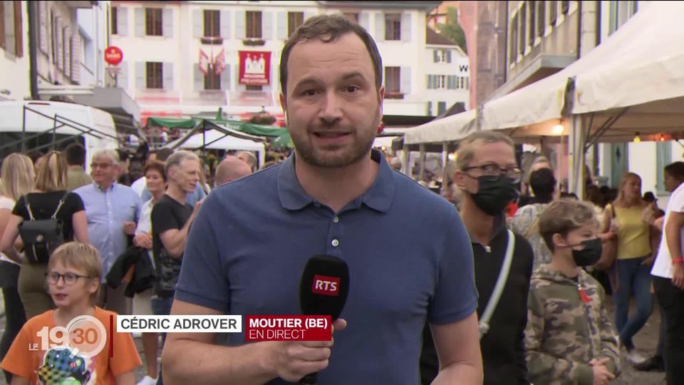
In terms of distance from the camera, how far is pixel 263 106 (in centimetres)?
4812

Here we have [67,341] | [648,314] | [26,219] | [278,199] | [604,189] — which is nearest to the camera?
[278,199]

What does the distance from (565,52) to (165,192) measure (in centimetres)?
1931

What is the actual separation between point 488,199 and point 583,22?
19.7 meters

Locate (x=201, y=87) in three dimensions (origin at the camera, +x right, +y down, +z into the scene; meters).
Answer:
(-8.42, -6.29, 55.50)

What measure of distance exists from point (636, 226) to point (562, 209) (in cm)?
533

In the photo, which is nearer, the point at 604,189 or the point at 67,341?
the point at 67,341

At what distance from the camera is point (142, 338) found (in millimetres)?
7258

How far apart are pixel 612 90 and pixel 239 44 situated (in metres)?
51.3

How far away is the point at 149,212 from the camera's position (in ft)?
23.8

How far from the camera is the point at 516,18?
35562 mm

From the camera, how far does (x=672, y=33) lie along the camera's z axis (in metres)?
7.74

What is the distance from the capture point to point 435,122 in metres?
13.5

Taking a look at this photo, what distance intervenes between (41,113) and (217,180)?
7.13m

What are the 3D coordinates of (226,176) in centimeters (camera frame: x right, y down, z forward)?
(-85, -12, 682)

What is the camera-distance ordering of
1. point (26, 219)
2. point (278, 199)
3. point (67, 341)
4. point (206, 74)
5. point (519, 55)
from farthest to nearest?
point (206, 74), point (519, 55), point (26, 219), point (67, 341), point (278, 199)

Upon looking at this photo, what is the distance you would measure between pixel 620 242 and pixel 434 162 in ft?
51.4

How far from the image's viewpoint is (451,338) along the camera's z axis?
2.08 metres

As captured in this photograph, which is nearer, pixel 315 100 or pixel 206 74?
pixel 315 100

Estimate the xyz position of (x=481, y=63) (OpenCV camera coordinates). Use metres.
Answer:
(7.11, -6.61, 47.38)

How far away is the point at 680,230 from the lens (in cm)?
659

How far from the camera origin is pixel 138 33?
55.9 metres

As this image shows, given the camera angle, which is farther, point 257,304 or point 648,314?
point 648,314
